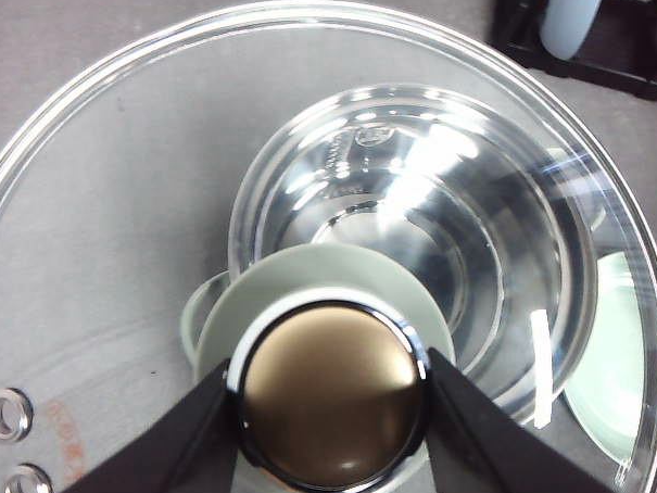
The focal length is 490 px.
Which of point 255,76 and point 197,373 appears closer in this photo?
point 197,373

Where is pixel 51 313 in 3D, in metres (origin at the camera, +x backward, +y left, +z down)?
(-0.417, 0.230, 0.055)

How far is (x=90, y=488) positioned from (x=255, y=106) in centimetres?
46.0

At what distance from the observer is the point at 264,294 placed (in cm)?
12.4

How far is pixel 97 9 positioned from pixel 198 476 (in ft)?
1.789

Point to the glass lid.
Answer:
(109, 205)

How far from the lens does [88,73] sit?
15.7cm

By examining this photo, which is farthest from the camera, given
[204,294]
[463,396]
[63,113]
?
[204,294]

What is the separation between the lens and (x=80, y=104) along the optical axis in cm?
16.0

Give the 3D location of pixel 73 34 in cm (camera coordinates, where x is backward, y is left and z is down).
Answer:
(-49.3, 25.1, -20.9)

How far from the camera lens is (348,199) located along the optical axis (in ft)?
1.235

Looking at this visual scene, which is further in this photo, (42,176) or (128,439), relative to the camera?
(42,176)

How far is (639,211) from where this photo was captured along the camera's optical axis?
6.60 inches

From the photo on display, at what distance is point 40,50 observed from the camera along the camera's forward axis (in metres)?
0.484

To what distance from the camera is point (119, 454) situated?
8.1cm

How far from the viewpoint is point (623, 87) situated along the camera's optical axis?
53.4 cm

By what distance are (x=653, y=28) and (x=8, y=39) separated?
2.213 feet
